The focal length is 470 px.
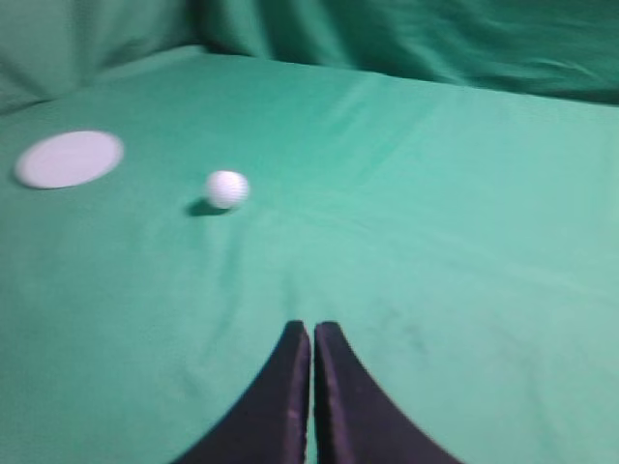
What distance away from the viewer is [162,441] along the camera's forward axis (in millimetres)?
308

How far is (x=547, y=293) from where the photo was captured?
0.373m

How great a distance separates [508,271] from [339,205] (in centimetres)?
17.6

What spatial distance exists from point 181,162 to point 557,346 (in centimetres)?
46.0

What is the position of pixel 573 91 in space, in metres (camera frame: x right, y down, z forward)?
(0.352, -0.166, 0.645)

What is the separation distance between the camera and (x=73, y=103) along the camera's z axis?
81.1cm

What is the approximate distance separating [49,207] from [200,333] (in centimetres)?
29.7

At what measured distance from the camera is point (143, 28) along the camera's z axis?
88.3 centimetres

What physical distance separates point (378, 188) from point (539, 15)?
340mm

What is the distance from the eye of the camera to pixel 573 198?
463 mm

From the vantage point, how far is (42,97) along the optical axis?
0.820 m

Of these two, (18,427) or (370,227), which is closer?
(18,427)

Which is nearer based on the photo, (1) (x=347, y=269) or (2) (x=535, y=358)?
(2) (x=535, y=358)

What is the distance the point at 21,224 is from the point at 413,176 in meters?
0.435

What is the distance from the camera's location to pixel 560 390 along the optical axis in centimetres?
30.8

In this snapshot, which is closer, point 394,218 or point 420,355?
point 420,355

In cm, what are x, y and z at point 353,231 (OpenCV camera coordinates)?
(4.0, 1.6, 45.8)

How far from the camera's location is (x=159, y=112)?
746 millimetres

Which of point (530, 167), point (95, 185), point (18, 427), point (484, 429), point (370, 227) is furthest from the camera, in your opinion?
point (95, 185)

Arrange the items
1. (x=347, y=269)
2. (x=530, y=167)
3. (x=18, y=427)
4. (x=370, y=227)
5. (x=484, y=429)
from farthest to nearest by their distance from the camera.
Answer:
1. (x=530, y=167)
2. (x=370, y=227)
3. (x=347, y=269)
4. (x=18, y=427)
5. (x=484, y=429)

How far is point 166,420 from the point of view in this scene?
0.320 meters

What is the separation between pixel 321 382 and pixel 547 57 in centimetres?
68.1

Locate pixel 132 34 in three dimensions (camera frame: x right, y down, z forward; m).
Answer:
(-0.327, -0.330, 0.875)
